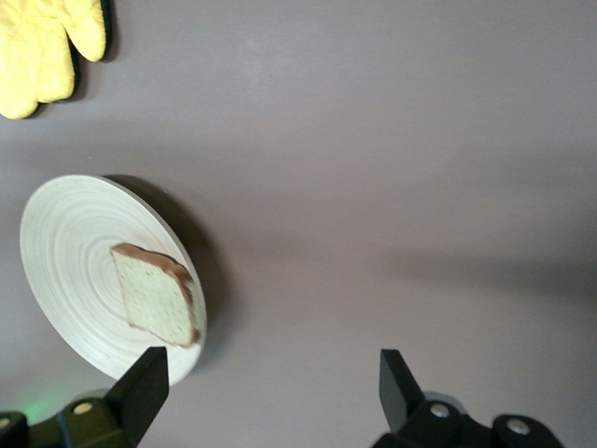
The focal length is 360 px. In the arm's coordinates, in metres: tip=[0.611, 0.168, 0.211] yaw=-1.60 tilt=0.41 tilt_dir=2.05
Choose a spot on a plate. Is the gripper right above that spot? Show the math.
Plate: pixel (77, 215)
Spot straight below the gripper: (366, 221)
Error right in the picture ≈ -0.363 m
Error up in the picture ≈ -0.018 m
Picture right, in the arm's axes = (cos(yaw), sin(yaw)) = (cos(-1.60), sin(-1.60)) = (-0.029, -1.000)
Picture up, in the arm's axes = (-sin(yaw), cos(yaw)) = (1.000, -0.029)
Move = error right · picture right + error up · picture up = -0.363 · (-0.029, -1.000) + (-0.018) · (1.000, -0.029) = (-0.007, 0.364) m
Goal = tip + move = (0.611, 0.168) + (-0.007, 0.364) = (0.604, 0.532) m
Length of the move = √((-0.007)² + 0.364²) = 0.364 m
Lined up (within 0.02 m)? 0.364 ≥ 0.02, so no
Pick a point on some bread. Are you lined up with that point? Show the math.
Bread: pixel (160, 294)
Spot straight below the gripper: (366, 221)
Error right in the picture ≈ -0.221 m
Error up in the picture ≈ -0.093 m
Picture right, in the arm's axes = (cos(yaw), sin(yaw)) = (cos(-1.60), sin(-1.60)) = (-0.029, -1.000)
Picture up, in the arm's axes = (-sin(yaw), cos(yaw)) = (1.000, -0.029)
Move = error right · picture right + error up · picture up = -0.221 · (-0.029, -1.000) + (-0.093) · (1.000, -0.029) = (-0.087, 0.224) m
Goal = tip + move = (0.611, 0.168) + (-0.087, 0.224) = (0.524, 0.392) m
Length of the move = √((-0.087)² + 0.224²) = 0.240 m
Lined up (within 0.02 m)? 0.240 ≥ 0.02, so no
